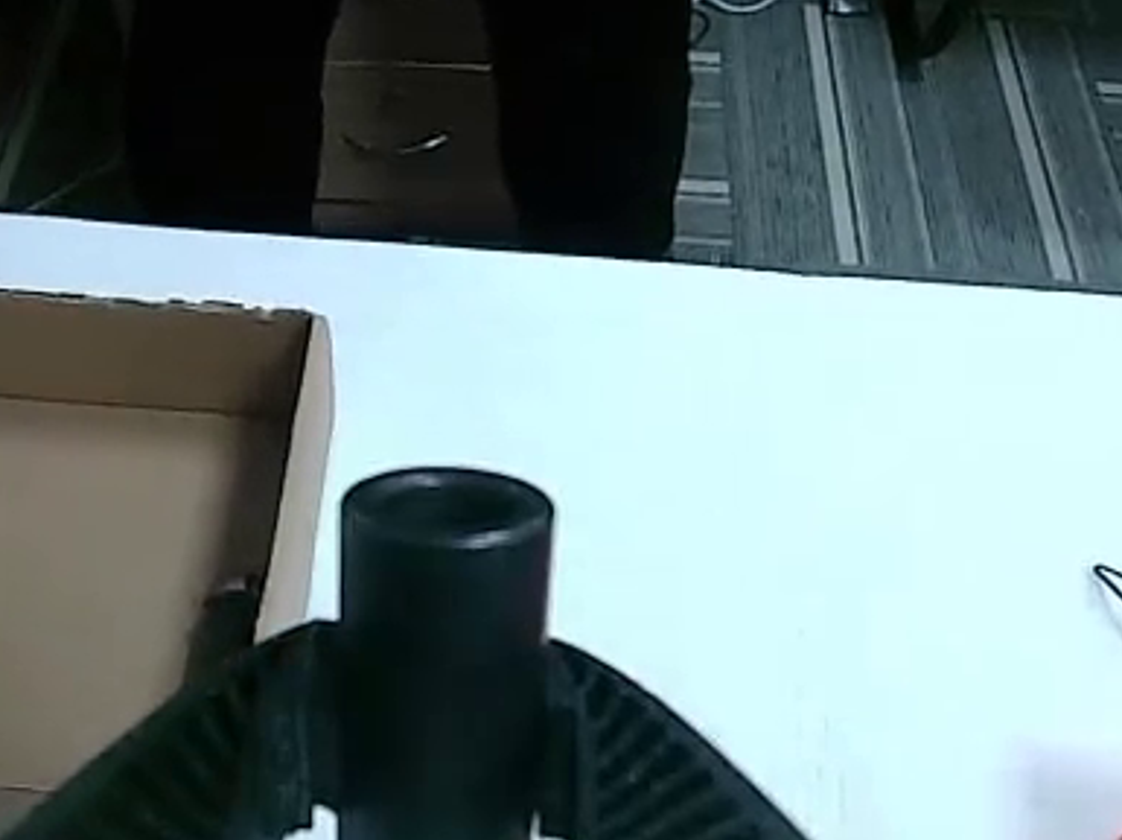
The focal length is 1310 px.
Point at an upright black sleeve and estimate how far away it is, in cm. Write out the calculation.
Location: (444, 669)
Edge pixels: (329, 677), (550, 697)
Span in the image = √((550 - 329)² + (697 - 677)²) = 222 px
Actual span ≈ 2.4 cm
Depth = focal length × actual span / span in the image = 1310 × 2.4 / 222 = 14.2 cm
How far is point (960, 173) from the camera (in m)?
1.394
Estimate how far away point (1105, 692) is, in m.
0.375
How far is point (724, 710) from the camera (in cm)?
36.9
